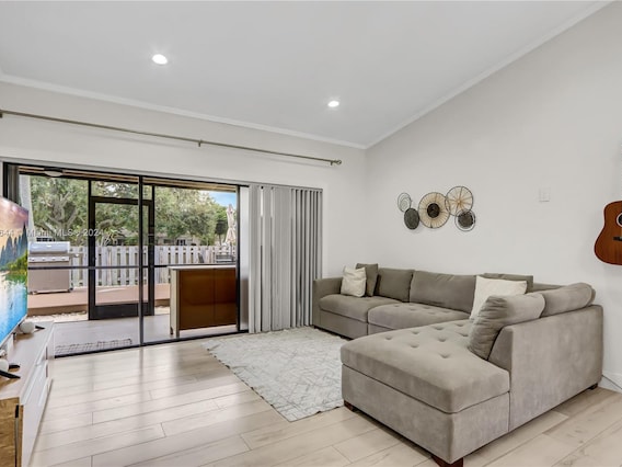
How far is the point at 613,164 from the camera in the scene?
9.53 feet

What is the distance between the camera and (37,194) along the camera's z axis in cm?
373

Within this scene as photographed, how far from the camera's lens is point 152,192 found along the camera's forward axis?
16.1ft

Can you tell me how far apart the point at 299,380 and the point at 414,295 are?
1884mm

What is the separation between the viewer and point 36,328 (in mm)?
2807

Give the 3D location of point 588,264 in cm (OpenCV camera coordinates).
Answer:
(234, 26, 303)

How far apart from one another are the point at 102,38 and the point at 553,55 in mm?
3892

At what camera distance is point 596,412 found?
8.20 ft

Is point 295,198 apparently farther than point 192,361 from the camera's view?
Yes

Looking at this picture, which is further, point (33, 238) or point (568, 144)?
point (33, 238)

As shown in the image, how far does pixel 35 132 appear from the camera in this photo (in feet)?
11.1

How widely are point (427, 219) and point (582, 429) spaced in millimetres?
2699

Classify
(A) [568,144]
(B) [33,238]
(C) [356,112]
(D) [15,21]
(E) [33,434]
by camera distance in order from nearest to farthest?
(E) [33,434] < (D) [15,21] < (A) [568,144] < (B) [33,238] < (C) [356,112]

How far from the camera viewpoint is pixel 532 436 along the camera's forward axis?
2.18m

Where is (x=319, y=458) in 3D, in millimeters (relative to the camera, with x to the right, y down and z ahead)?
(45, 1221, 1965)

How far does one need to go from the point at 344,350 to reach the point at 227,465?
1.00 meters

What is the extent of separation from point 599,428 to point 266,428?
212 centimetres

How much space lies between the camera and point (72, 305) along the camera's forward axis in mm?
4430

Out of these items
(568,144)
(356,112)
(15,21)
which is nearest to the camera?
(15,21)

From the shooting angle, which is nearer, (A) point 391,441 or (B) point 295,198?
(A) point 391,441

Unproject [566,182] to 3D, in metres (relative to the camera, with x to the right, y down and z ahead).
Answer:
(2.27, -0.45, 3.19)

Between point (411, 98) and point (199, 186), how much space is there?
9.93 ft

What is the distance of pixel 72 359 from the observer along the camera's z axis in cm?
359
